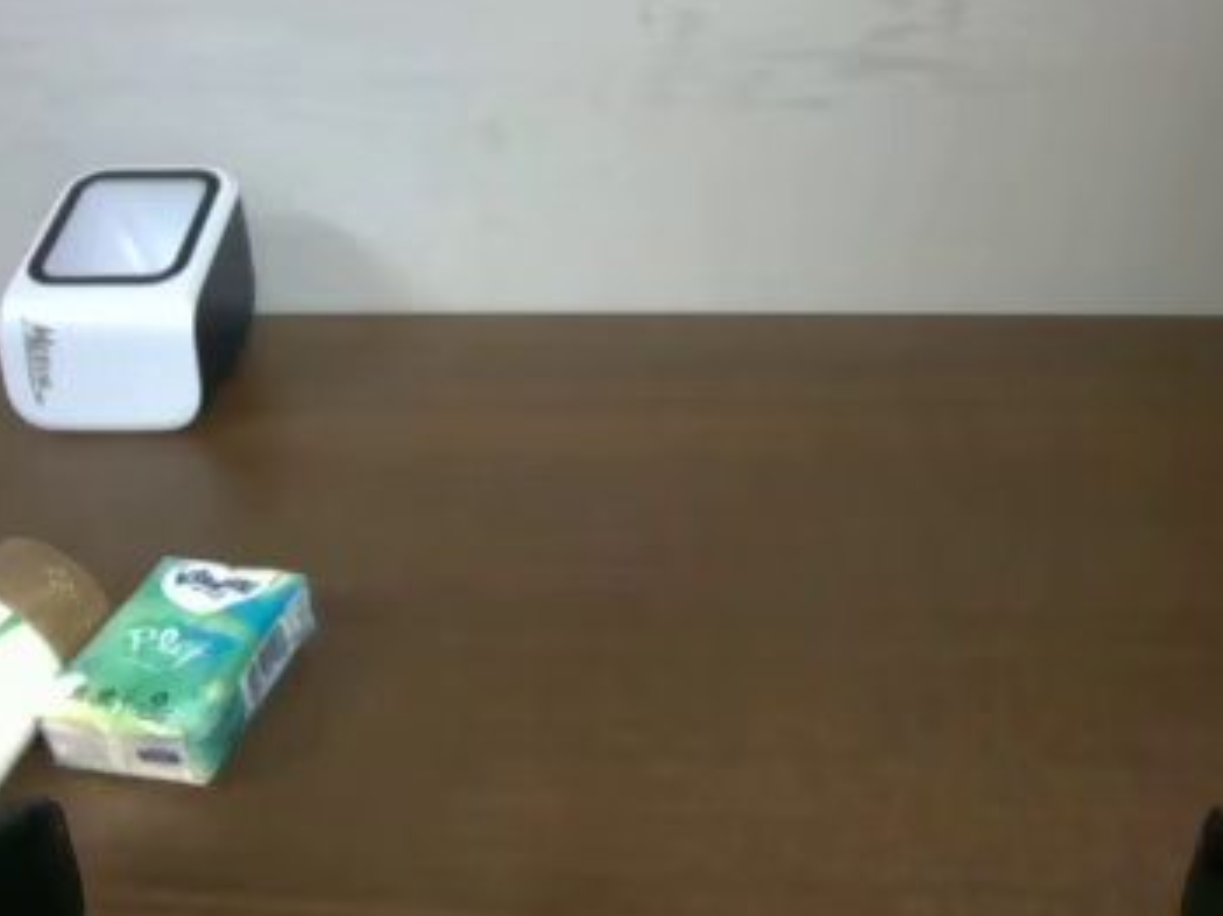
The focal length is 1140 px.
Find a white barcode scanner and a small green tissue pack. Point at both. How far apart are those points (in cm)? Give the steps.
White barcode scanner: pixel (127, 305), depth ~ 49.4 cm
Small green tissue pack: pixel (165, 687), depth ~ 32.4 cm
Difference across the image ~ 15.6 cm
Depth difference = 49.4 - 32.4 = 17.0 cm
Straight-line distance = sqrt(difference across the image**2 + depth difference**2) = sqrt(15.6**2 + 17.0**2) = 23.1 cm
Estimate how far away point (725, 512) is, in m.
0.454
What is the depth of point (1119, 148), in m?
0.576
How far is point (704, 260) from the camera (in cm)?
61.6
